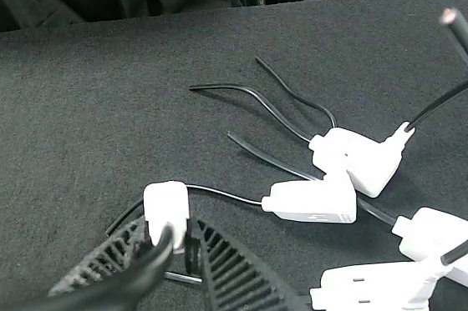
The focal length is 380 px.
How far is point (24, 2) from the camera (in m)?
0.413
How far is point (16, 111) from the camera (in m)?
0.384
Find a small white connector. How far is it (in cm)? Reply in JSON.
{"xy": [372, 294], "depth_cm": 19.8}
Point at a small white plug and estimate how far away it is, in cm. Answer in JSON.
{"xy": [165, 203], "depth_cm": 13.4}
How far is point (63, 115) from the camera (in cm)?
36.4
